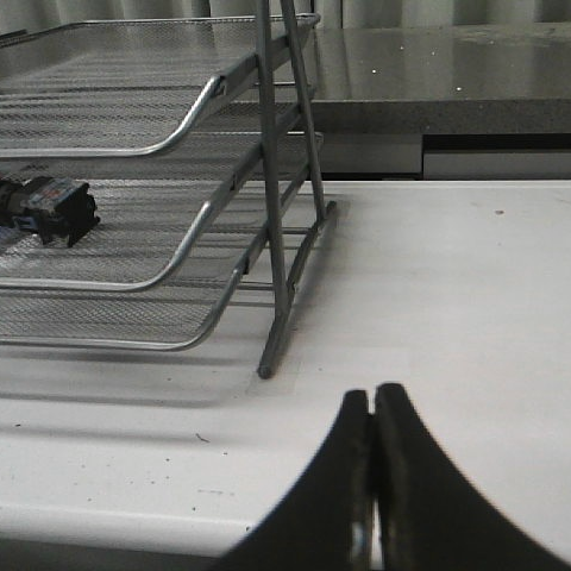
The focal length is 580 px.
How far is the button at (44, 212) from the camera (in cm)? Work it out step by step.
True size: about 4.0 cm
Edges: (42, 242), (47, 177)
Size in the image = sqrt((47 - 42)^2 + (242 - 177)^2) = 65 px
Depth = focal length * true size / size in the image = 580 * 4.0 / 65 = 35.7 cm
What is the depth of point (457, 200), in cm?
62.7
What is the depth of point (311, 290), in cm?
48.5
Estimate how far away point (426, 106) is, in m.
0.634
